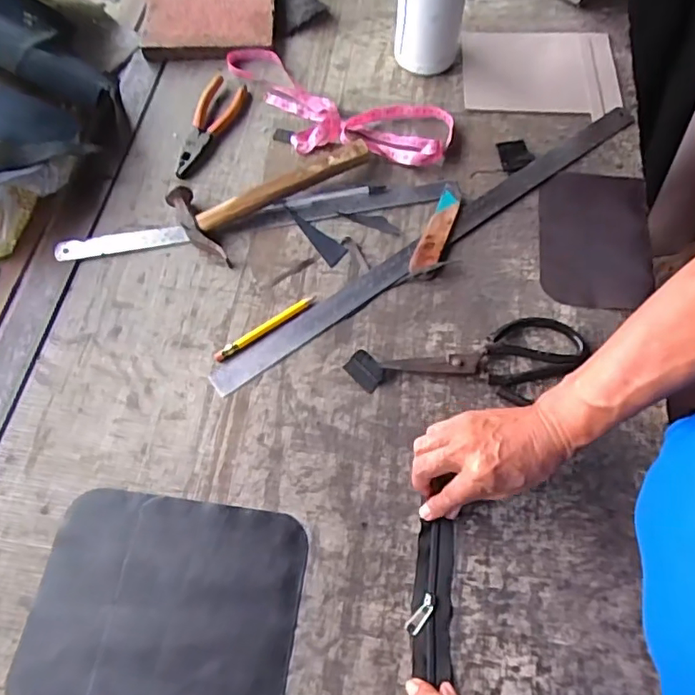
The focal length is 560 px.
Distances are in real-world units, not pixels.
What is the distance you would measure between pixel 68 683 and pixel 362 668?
246 mm

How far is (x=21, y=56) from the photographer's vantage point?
671mm

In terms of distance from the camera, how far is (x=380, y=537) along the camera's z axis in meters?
0.515

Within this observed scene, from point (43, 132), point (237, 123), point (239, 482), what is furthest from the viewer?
point (237, 123)

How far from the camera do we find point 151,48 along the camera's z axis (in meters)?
0.797

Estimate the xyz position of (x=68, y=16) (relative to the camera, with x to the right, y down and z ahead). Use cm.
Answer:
(-38.1, -45.1, 76.1)

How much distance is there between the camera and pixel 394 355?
23.26 inches

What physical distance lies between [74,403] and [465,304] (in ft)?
1.407

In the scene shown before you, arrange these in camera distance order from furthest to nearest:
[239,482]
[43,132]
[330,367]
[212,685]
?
[43,132] → [330,367] → [239,482] → [212,685]

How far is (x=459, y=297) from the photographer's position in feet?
2.053

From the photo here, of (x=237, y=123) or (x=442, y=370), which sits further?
(x=237, y=123)

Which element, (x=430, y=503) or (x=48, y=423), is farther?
(x=48, y=423)

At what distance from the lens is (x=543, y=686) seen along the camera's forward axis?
1.513ft

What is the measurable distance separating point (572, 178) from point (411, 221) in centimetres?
21.3

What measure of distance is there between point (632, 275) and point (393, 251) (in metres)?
0.276

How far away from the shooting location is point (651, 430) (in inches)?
21.65

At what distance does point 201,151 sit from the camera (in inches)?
28.47

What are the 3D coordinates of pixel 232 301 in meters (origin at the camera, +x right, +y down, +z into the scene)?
(-0.129, -0.052, 0.625)

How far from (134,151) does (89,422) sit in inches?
14.47

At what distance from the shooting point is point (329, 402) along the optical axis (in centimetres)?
57.2

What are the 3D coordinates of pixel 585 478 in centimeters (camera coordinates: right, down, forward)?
(22.8, 12.6, 53.5)

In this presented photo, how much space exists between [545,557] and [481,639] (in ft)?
0.304

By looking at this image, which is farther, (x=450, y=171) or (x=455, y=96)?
(x=455, y=96)
